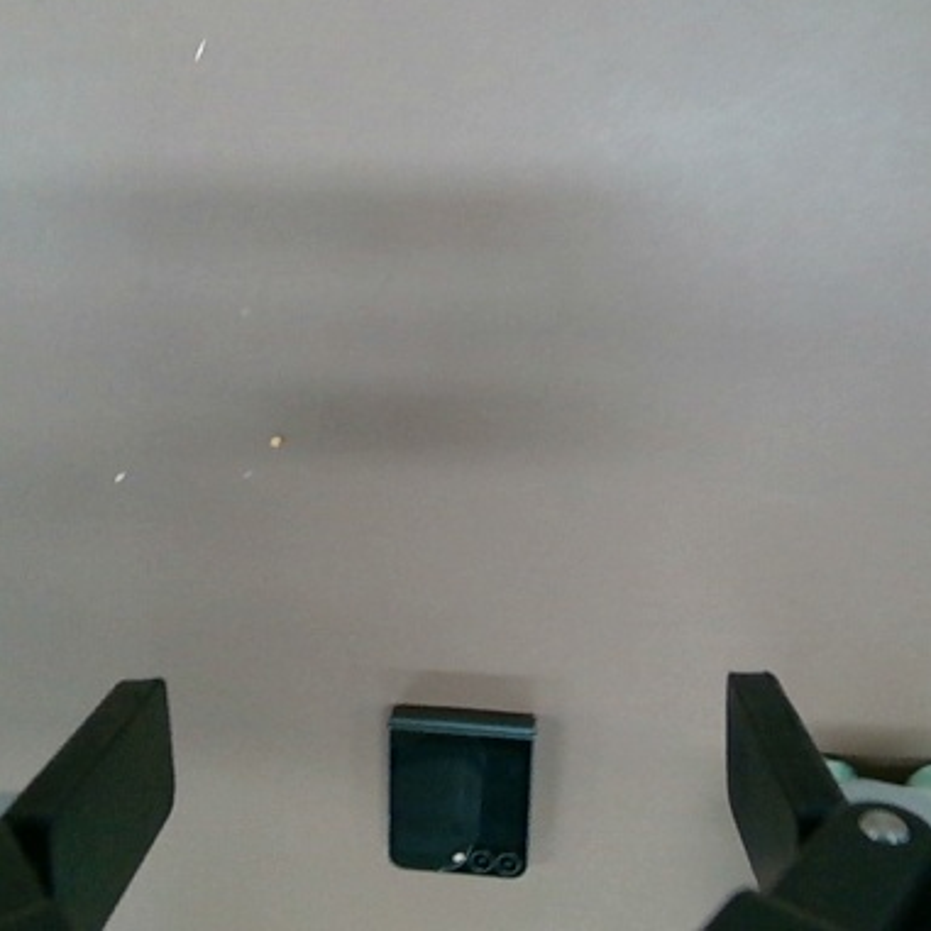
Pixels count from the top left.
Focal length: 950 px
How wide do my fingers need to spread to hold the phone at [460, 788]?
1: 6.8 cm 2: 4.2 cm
1

